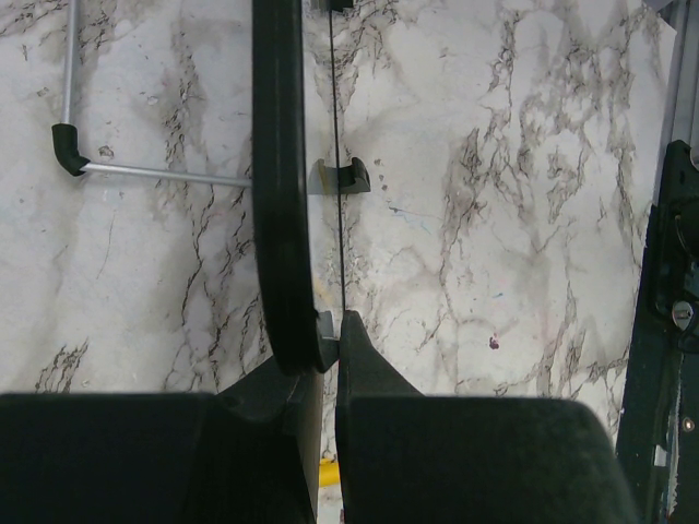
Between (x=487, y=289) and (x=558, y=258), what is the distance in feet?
0.27

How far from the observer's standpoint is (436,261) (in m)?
0.30

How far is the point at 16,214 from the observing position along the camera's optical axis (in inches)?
8.22

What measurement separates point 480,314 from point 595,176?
0.639 ft

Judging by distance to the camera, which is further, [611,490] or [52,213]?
[52,213]

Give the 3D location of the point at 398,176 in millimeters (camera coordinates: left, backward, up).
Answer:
(-32, -303, 65)

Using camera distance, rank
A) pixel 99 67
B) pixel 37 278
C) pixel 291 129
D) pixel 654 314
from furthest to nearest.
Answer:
pixel 654 314, pixel 99 67, pixel 37 278, pixel 291 129

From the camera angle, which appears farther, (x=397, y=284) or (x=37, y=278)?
(x=397, y=284)

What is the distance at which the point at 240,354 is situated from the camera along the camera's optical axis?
0.782 feet

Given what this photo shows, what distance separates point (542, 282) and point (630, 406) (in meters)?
0.13

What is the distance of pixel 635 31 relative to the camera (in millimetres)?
462

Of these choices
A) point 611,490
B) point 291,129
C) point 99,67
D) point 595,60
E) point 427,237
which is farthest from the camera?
point 595,60

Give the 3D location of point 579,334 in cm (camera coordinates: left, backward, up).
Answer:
(-18.3, -34.4, -5.4)

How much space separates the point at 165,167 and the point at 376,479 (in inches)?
9.71

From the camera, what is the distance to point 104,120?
0.23 metres

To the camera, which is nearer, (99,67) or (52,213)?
(52,213)

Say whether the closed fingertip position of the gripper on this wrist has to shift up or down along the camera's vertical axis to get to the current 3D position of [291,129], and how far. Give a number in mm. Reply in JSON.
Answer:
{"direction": "up", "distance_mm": 39}

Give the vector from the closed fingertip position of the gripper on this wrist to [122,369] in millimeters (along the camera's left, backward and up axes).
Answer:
(110, -65, -33)

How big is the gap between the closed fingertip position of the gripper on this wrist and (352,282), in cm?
12.5

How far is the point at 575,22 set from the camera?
0.42 metres

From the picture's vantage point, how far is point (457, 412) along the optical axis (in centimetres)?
3.3

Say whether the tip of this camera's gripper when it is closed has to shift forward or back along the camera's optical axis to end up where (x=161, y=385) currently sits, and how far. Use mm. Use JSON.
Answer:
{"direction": "forward", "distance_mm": 71}

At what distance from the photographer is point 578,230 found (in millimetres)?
366

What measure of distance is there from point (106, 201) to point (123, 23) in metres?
0.11

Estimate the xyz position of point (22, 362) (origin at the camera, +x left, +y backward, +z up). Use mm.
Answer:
(156, -199, -45)

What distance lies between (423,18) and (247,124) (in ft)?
0.60

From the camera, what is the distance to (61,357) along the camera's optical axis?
0.20m
